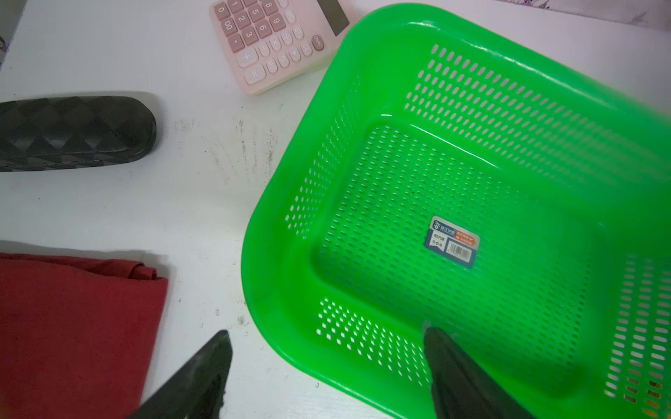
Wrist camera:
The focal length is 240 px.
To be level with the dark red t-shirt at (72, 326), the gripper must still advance 0.072 meters.
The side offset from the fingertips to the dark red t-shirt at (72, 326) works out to 0.219 meters to the left.
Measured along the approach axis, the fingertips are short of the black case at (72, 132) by 0.152 meters.
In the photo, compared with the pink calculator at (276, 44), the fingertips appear lower.
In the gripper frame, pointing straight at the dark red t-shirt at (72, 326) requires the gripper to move down.
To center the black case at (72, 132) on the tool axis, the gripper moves 0.230 meters to the left and 0.049 meters up.
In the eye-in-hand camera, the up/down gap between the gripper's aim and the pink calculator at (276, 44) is 0.121 meters up.
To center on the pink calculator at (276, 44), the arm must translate left.
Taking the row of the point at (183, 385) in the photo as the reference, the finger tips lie above it.
